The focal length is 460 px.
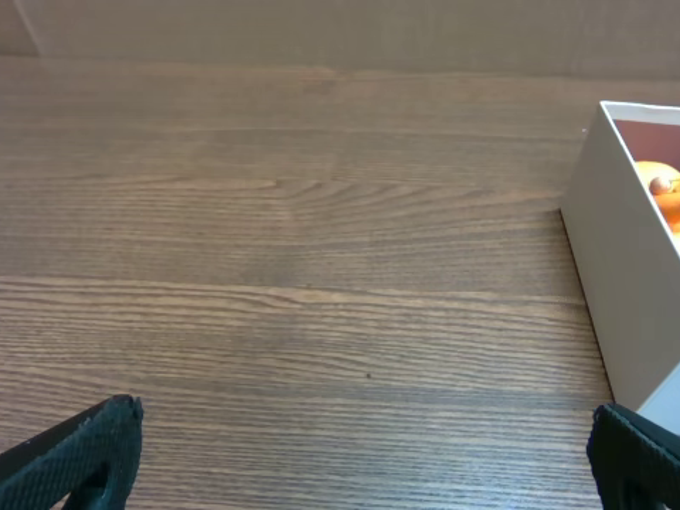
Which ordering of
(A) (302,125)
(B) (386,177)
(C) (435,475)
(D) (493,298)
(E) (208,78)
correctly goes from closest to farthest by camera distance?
(C) (435,475)
(D) (493,298)
(B) (386,177)
(A) (302,125)
(E) (208,78)

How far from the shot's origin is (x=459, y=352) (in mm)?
269

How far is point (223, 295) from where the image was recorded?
30.6cm

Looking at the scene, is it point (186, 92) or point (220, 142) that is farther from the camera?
point (186, 92)

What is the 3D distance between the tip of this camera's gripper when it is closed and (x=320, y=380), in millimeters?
168

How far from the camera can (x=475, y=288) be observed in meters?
0.304

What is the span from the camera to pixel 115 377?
26.3cm

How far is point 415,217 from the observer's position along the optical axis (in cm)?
35.9

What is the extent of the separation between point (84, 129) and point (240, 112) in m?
0.151

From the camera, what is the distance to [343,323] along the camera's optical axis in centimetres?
28.7

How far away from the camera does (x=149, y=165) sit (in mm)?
418

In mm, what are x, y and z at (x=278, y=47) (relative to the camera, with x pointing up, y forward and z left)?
(254, 568, 75)

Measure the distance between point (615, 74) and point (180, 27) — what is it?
538mm

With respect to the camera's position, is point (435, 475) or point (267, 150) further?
point (267, 150)

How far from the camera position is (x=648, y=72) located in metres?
0.548

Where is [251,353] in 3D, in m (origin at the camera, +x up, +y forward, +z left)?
(-0.057, 0.272, 0.051)

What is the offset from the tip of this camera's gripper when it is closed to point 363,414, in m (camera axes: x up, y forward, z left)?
(-0.050, 0.148, -0.007)

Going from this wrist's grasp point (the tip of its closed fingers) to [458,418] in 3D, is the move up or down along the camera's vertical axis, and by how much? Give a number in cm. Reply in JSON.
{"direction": "down", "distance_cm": 5.3}

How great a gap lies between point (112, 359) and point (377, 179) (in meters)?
0.241

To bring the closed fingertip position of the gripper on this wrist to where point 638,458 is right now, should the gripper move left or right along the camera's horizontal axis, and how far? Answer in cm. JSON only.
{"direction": "right", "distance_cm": 4.6}

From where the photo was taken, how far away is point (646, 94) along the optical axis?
516mm

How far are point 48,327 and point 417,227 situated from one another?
253 mm

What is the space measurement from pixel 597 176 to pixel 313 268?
0.655 ft

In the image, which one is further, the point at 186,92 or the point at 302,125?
the point at 186,92

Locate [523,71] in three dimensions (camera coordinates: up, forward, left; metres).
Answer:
(0.230, 0.561, -0.230)

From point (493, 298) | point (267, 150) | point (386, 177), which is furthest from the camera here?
point (267, 150)

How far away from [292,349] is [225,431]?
58 millimetres
